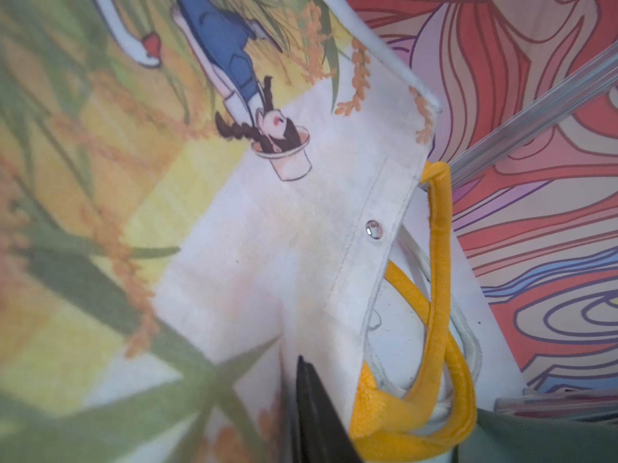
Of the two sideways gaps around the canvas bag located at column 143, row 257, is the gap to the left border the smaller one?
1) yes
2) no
1)
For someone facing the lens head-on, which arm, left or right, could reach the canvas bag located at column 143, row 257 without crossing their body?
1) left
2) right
2)
